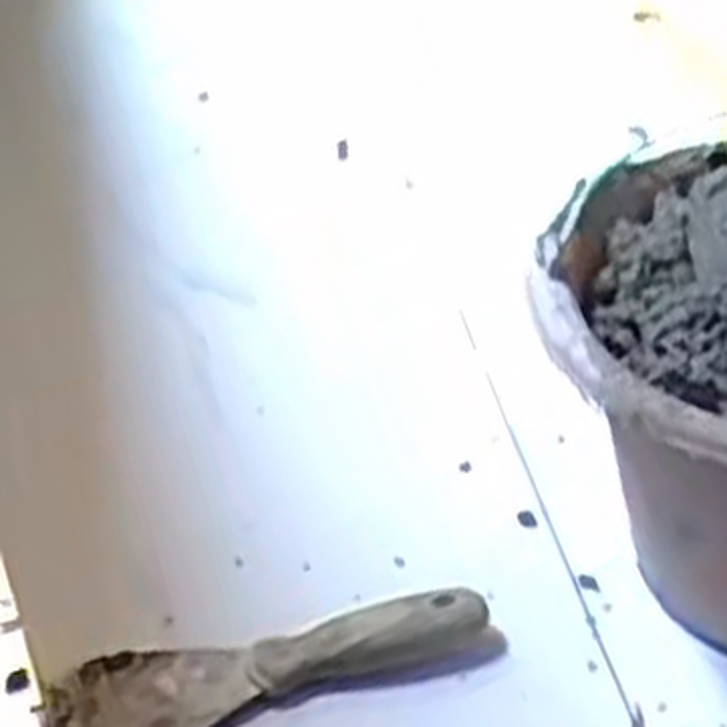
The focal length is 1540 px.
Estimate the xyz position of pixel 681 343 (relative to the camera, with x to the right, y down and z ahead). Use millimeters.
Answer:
(136, -9, 651)

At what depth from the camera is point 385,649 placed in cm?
70.4

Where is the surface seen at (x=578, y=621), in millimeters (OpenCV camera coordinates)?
(103, 123, 730)

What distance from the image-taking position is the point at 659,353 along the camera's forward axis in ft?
2.14

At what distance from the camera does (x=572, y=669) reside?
0.71 meters

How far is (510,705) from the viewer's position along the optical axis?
2.273ft

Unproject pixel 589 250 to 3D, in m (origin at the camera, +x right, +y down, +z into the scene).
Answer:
(0.103, -0.052, 0.699)

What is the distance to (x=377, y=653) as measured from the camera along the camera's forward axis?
703mm

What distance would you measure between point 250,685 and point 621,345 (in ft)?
0.75

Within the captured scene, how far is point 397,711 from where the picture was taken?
689 mm

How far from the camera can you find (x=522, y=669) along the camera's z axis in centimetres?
70.9

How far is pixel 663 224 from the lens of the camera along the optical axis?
0.72m

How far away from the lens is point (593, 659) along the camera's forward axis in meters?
0.71
